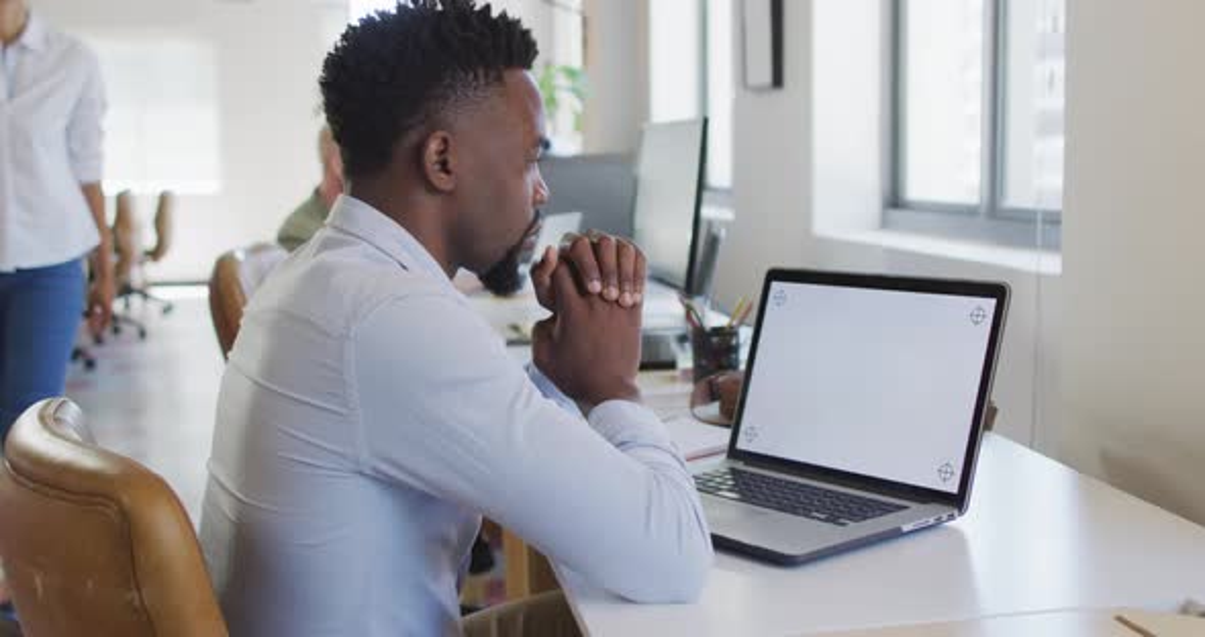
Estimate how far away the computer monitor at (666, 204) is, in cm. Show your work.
Edges: (674, 120), (664, 283)
Actual size: about 33.6 cm
Size in the image = sqrt((674 - 664)^2 + (283 - 120)^2) = 163 px
Focal length: about 1340 px
Depth = focal length * actual size / size in the image = 1340 * 33.6 / 163 = 276.2 cm
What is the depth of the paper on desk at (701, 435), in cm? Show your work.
Edges: (667, 430), (730, 430)
Actual size: about 8.3 cm
Size in the image = 730 - 667 = 63 px
Depth = focal length * actual size / size in the image = 1340 * 8.3 / 63 = 176.5 cm
